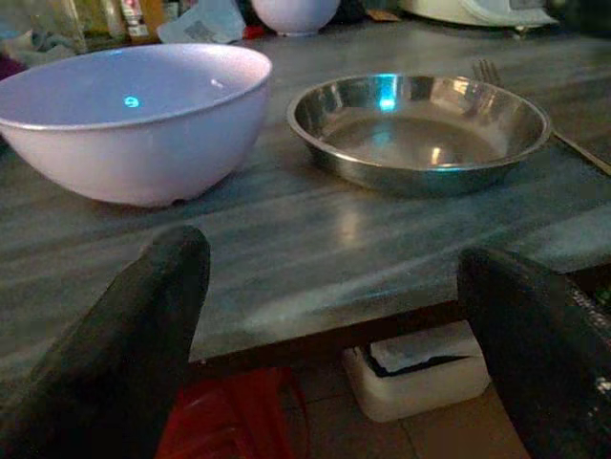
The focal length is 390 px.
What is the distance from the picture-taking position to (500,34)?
1.559 ft

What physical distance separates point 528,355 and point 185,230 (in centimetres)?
7.9

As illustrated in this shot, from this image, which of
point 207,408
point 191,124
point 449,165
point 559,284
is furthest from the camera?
point 207,408

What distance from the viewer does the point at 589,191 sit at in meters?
0.206

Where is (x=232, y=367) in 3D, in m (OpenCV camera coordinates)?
(-0.032, 0.058, 0.161)

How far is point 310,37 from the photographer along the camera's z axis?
51.9 cm

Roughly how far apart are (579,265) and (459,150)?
0.098 metres

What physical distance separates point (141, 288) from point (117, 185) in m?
0.121

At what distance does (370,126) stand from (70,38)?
496mm

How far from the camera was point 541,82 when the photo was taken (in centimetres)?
33.8

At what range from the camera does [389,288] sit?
0.538ft

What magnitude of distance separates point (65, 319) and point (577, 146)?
29.5 cm

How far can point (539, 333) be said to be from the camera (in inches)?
2.70

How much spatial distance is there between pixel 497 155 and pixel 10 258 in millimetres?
269

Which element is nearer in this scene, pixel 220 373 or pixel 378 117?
pixel 220 373

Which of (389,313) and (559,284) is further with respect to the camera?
(389,313)

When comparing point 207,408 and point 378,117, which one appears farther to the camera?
point 207,408

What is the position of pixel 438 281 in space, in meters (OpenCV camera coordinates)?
(0.056, 0.023, 0.167)

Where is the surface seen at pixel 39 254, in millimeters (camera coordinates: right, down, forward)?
(-131, 13, 189)

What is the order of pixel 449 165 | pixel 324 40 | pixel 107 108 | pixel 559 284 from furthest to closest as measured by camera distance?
pixel 324 40 → pixel 107 108 → pixel 449 165 → pixel 559 284

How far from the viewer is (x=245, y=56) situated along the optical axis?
0.773 ft

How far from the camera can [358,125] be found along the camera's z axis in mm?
270

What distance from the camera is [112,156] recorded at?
0.523 ft
